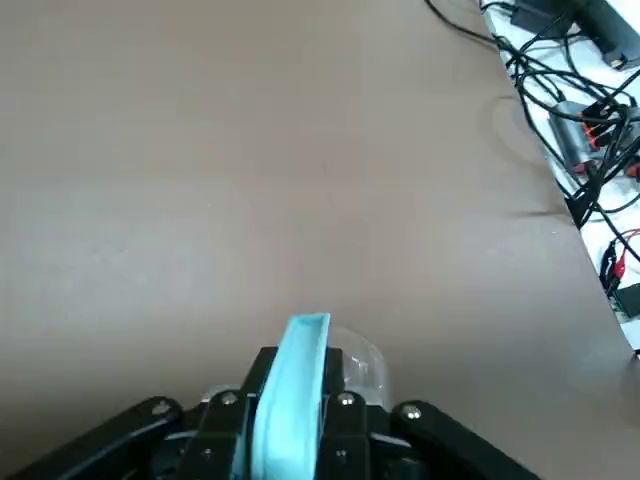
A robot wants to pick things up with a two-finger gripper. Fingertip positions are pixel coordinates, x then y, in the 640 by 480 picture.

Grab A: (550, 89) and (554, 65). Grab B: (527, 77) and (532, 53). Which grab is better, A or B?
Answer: A

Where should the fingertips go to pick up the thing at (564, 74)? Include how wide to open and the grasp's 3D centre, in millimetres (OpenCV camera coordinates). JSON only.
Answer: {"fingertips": [[555, 90], [560, 67]], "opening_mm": 53, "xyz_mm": [343, -242, 557]}

